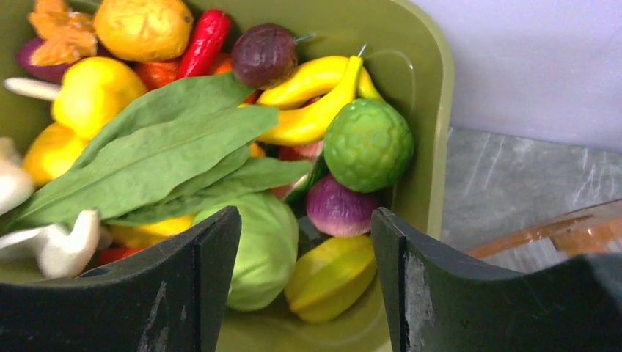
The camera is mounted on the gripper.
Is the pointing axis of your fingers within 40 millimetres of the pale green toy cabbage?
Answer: No.
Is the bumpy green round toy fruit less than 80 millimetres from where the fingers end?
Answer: No.
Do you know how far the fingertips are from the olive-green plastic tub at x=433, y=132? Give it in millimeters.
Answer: Approx. 114 millimetres.
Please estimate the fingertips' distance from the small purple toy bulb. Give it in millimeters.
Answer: Approx. 124 millimetres.
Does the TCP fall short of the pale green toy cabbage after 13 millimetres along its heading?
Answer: Yes.
